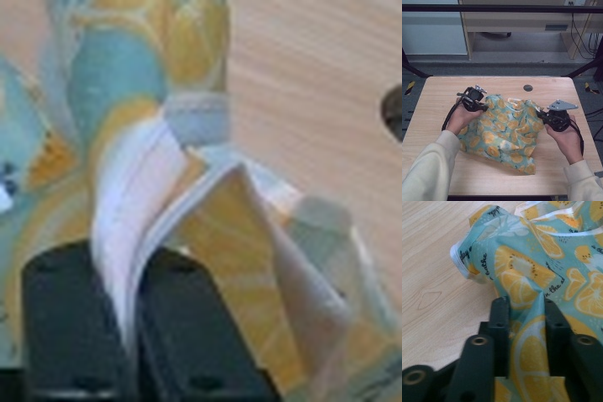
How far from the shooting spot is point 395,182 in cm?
34.1

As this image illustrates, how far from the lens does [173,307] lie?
94 millimetres

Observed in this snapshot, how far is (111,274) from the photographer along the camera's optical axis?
102 mm

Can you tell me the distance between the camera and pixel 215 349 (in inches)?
3.38

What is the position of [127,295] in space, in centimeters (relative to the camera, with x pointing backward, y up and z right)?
(-10.0, -1.0, -0.8)

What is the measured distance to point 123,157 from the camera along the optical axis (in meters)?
0.119

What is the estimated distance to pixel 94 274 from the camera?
106 mm

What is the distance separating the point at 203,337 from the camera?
88mm

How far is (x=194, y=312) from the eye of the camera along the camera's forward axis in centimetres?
9.3

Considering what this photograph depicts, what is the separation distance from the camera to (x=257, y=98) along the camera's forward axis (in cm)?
36.2

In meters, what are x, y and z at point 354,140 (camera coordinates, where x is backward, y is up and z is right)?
(-0.353, 0.022, 0.054)
